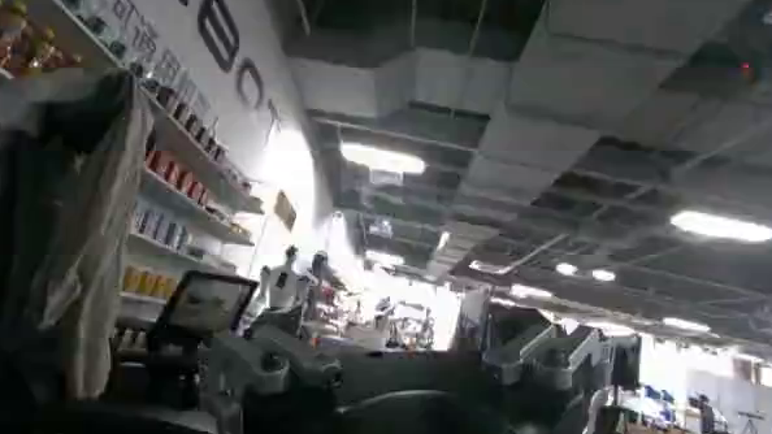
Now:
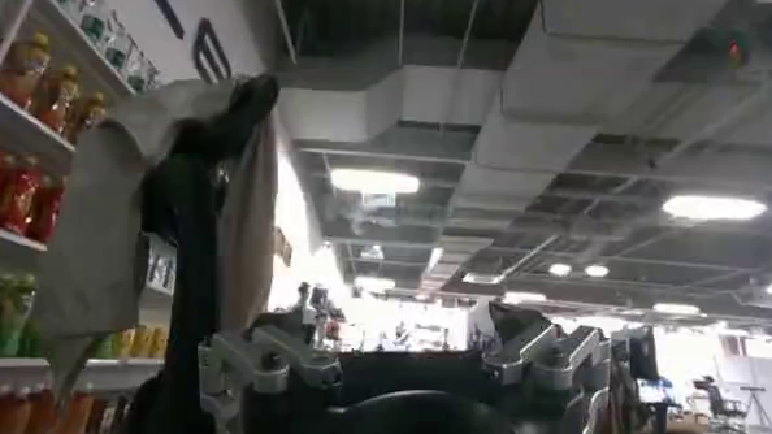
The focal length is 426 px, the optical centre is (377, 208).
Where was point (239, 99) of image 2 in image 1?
moved
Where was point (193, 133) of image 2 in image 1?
moved
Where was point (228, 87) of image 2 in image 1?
moved
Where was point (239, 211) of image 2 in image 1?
moved
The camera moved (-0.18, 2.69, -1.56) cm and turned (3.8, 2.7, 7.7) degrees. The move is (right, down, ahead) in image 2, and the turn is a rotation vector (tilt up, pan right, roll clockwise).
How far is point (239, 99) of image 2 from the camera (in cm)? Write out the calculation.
In image 1: it moved, so can't triangulate
Estimated depth ≈ 41.6 cm
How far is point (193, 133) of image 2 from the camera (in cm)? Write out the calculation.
In image 1: it moved, so can't triangulate
Estimated depth ≈ 39.8 cm
